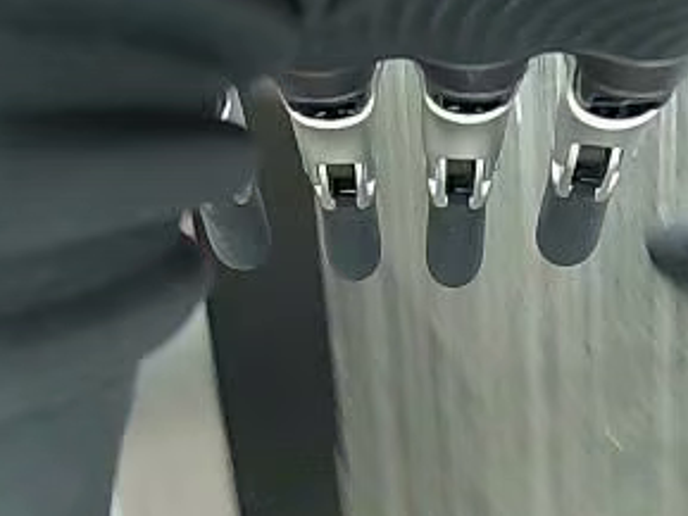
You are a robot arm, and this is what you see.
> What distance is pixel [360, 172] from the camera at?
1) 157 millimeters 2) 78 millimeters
1)
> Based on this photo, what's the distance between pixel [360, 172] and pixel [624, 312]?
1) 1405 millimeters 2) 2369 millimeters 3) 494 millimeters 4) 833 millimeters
3)
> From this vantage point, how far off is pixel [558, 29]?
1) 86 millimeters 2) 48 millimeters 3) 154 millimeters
1)
